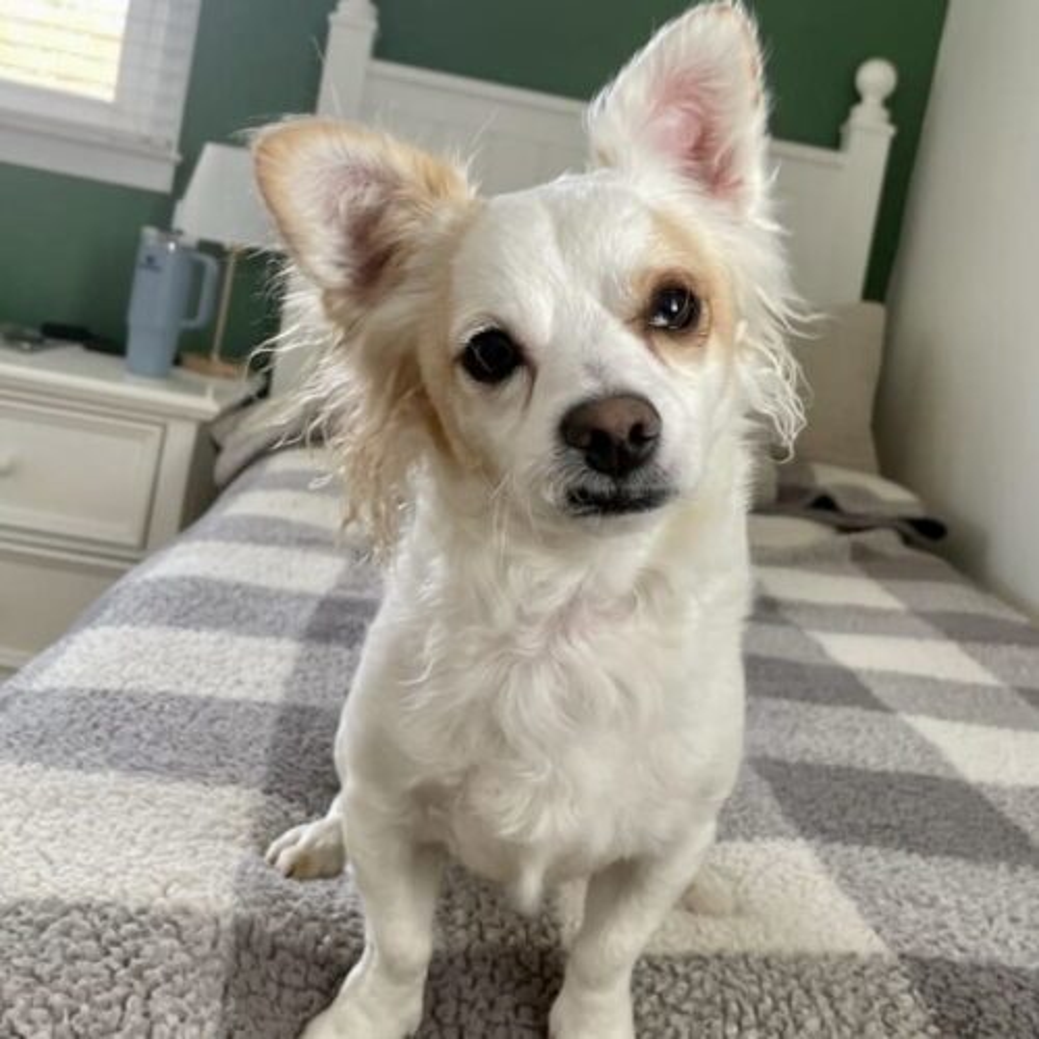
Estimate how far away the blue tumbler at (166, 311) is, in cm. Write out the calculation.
Edges: (176, 233), (153, 377)
Actual size ≈ 29.6 cm
Size in pixels = √((176 − 153)² + (377 − 233)²) = 146 px
Focal length ≈ 1270 px
Depth = focal length × actual size ÷ size in pixels = 1270 × 29.6 ÷ 146 = 257.5 cm
